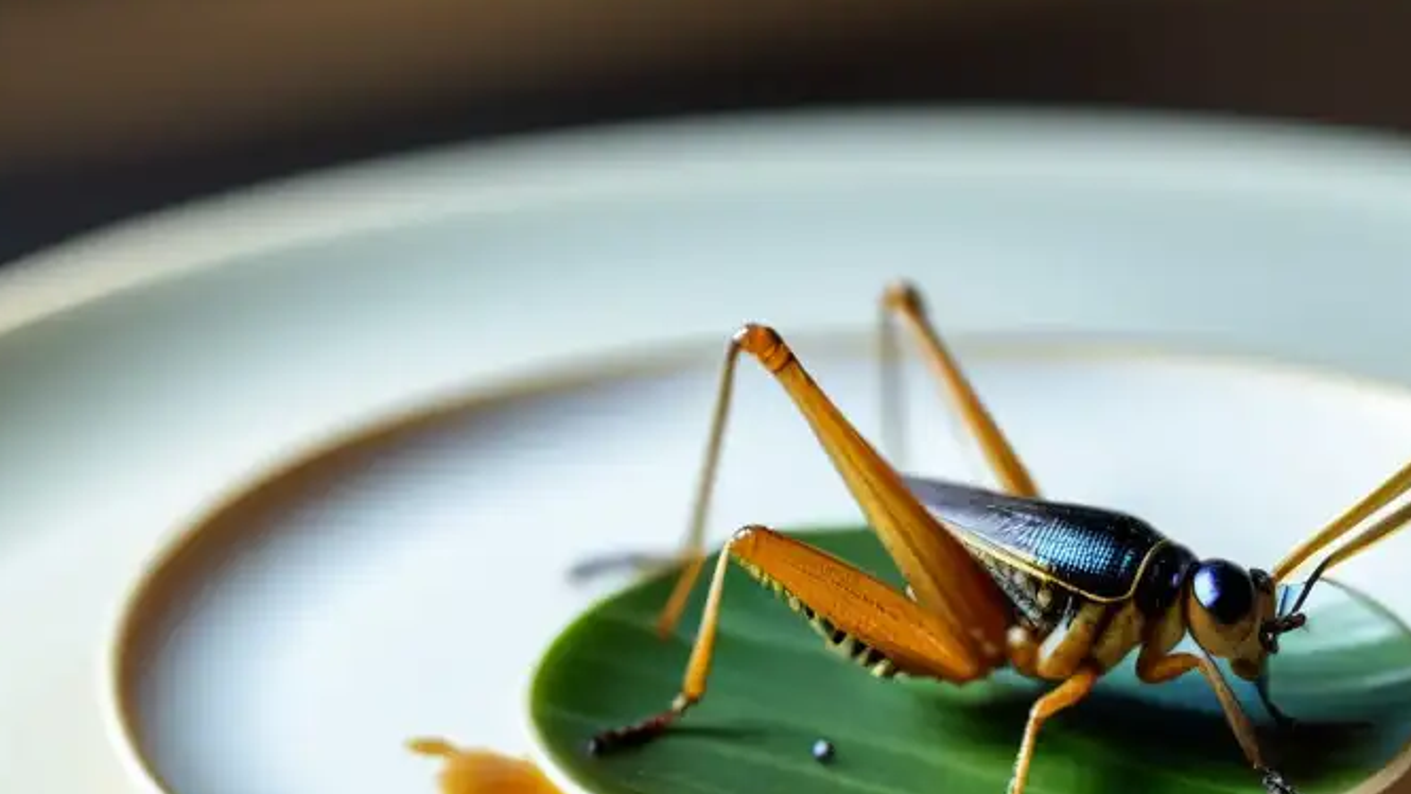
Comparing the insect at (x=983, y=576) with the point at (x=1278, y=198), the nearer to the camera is the insect at (x=983, y=576).
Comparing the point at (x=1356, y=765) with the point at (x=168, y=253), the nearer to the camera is the point at (x=1356, y=765).
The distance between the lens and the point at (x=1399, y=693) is 426 mm.
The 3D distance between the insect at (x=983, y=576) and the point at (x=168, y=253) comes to 190 mm.
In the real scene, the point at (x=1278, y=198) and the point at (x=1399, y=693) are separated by 193 mm, point to point.
